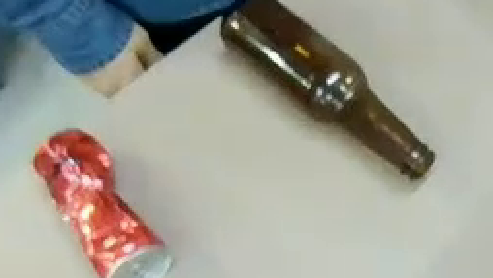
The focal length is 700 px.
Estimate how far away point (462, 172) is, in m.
0.495
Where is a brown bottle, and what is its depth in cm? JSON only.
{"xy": [290, 51], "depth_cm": 49.6}
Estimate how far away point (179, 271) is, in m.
0.507
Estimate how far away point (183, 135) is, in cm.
54.4
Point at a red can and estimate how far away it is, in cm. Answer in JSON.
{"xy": [125, 251], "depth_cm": 46.8}
